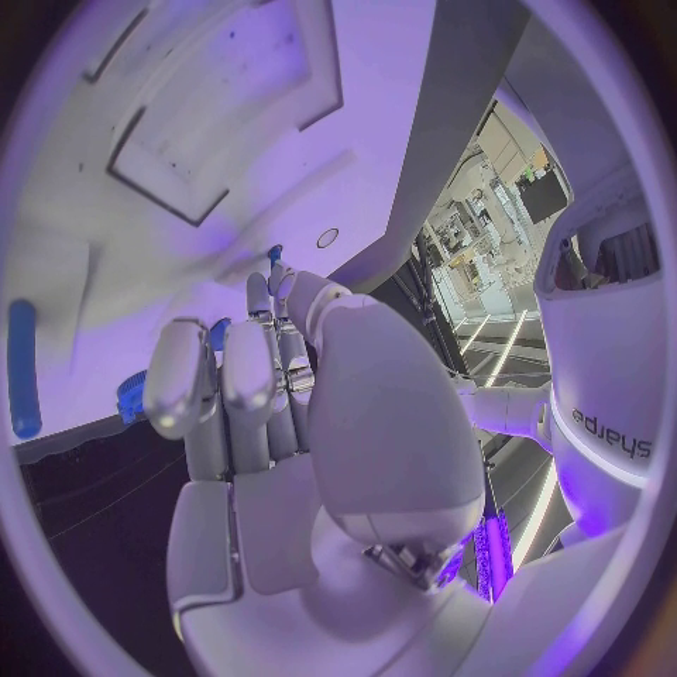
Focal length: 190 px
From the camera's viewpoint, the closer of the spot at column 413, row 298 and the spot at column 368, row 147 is the spot at column 368, row 147.
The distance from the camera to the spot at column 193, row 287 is 104 mm.
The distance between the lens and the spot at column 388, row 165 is 122 mm.
